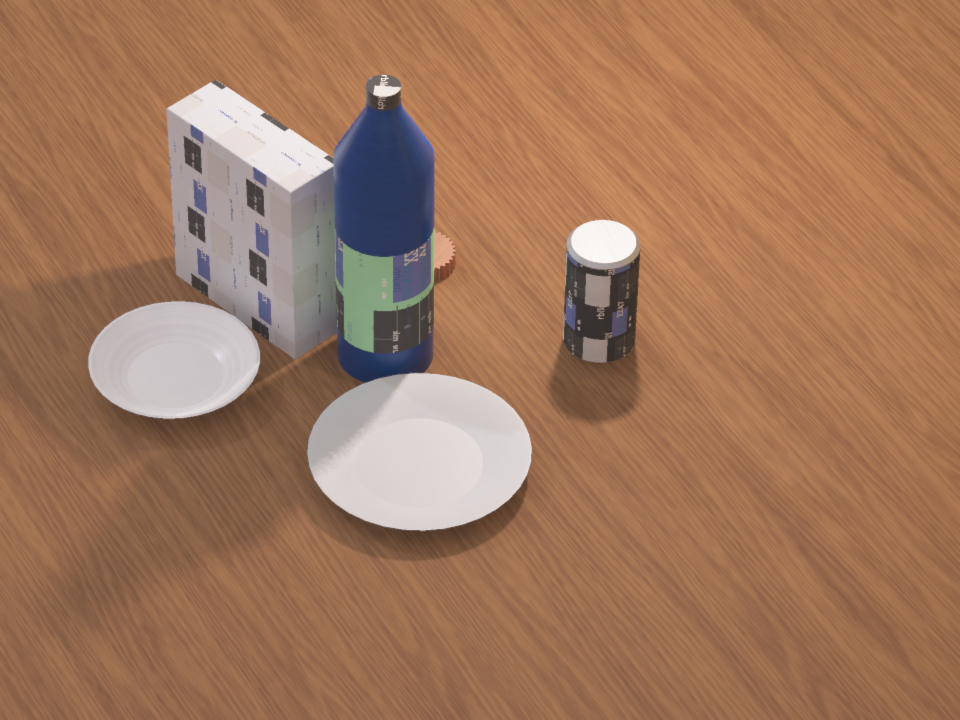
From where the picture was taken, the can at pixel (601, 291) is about 3.25 m away.
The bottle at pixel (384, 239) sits 3.17 m from the camera.
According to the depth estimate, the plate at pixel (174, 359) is 3.31 m from the camera.
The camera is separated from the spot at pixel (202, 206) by 3.30 m.
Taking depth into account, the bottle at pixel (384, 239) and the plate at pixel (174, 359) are 0.26 m apart.
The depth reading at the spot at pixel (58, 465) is 3.21 m.
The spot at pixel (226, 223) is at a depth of 3.28 m.
